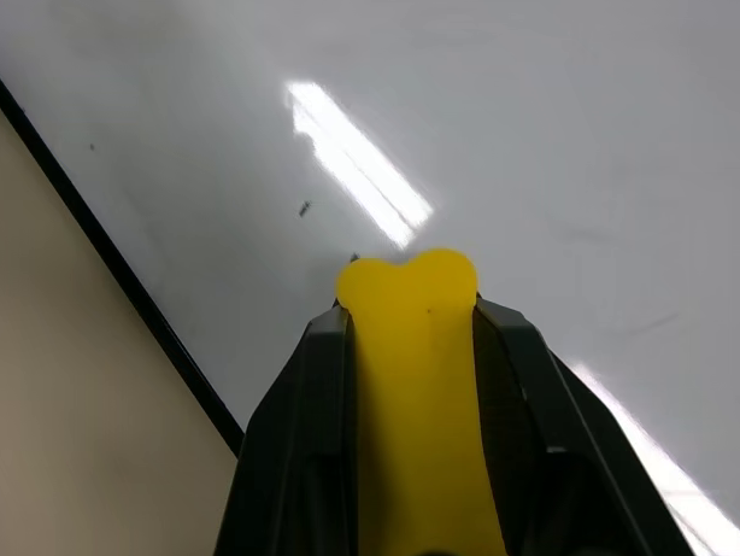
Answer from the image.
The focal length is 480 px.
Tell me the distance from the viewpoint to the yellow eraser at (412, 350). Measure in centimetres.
9.3 centimetres
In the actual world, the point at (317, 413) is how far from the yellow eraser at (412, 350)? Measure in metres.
0.031 metres
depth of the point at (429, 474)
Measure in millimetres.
85 millimetres
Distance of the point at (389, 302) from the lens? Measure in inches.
3.8 inches
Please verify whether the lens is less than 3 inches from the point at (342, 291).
nope
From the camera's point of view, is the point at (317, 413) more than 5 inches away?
nope
